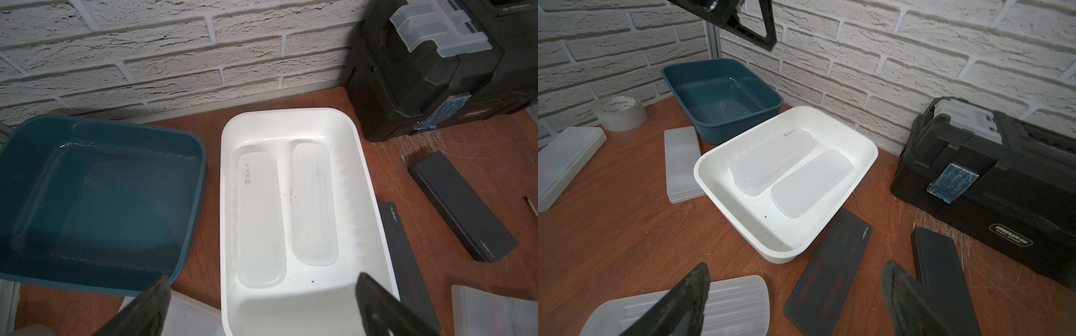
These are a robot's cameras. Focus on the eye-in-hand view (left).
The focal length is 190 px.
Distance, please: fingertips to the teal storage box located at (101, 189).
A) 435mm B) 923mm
A

